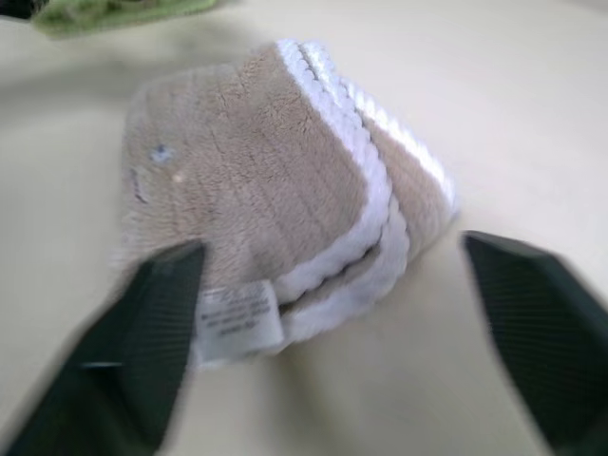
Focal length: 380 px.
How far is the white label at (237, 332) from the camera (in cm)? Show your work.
True size ≈ 2.2 cm
Edge pixels: (230, 287), (242, 358)
Apparent size = √((242 − 230)² + (358 − 287)²) = 72 px
Depth = focal length × true size ÷ apparent size = 380 × 2.2 ÷ 72 = 11.6 cm
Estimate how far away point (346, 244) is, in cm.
12.7
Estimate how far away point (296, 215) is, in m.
0.138
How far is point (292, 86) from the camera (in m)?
0.164
